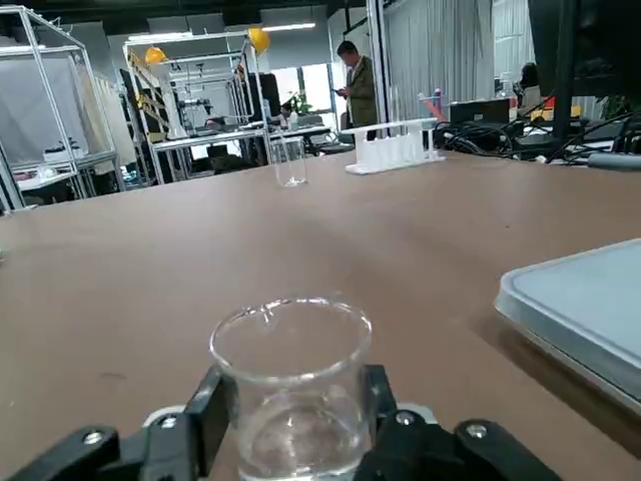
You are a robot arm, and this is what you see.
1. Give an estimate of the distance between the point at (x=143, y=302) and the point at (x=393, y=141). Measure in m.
roughly 0.687 m
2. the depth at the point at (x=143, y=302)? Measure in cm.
That's 36.3 cm.
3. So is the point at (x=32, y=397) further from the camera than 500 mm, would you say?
no
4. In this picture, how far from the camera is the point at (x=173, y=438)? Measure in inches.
Roughly 3.8 in from the viewpoint.
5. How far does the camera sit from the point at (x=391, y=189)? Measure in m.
0.689 m, roughly.
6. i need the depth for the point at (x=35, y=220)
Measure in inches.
Depth: 35.2 in.
